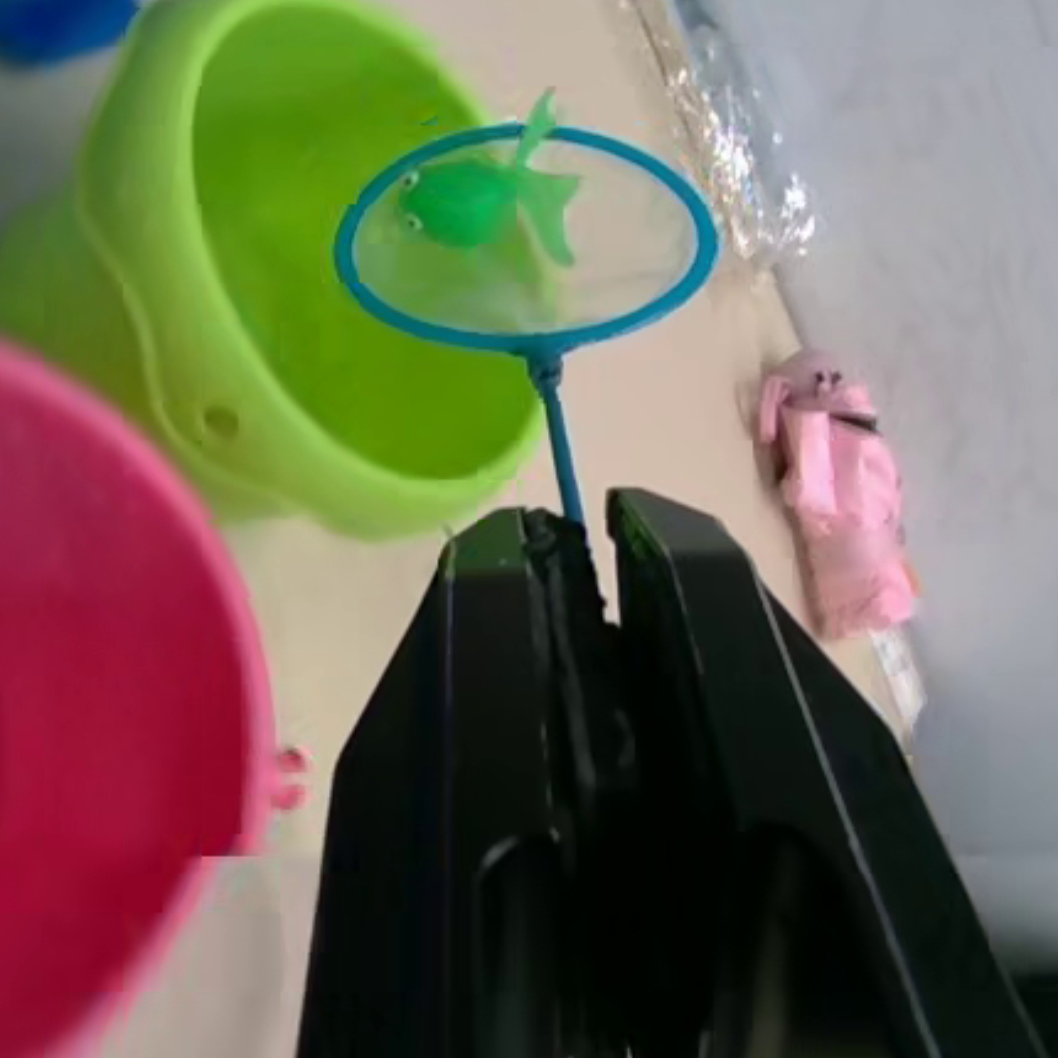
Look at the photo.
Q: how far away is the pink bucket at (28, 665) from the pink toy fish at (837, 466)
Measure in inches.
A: They're about 18.1 in apart.
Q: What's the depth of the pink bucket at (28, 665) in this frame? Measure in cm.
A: Roughly 17.8 cm from the viewpoint.
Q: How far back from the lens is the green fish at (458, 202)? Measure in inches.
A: It's about 7.1 in away.
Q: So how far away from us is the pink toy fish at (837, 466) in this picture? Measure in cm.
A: About 54.7 cm from the camera.
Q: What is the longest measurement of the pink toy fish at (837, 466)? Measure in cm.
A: I'd put the pink toy fish at (837, 466) at 17.3 cm.
